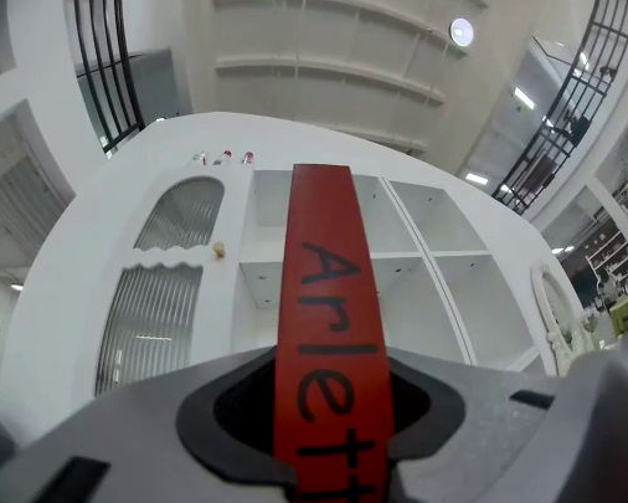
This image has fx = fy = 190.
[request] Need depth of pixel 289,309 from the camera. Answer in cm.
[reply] 8.3cm
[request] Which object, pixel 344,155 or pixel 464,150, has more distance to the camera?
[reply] pixel 464,150
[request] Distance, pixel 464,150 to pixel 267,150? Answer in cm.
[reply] 548.5cm
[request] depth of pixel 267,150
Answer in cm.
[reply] 109.8cm
